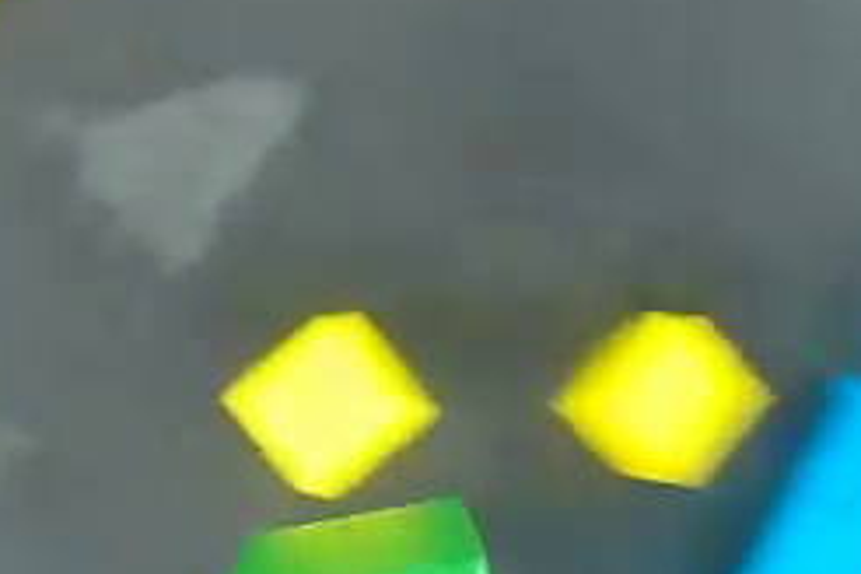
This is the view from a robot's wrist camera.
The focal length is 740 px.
Query: Does the width of the yellow cube near (334, 404) exceed 1.6 cm? Answer yes or no.
Result: Yes
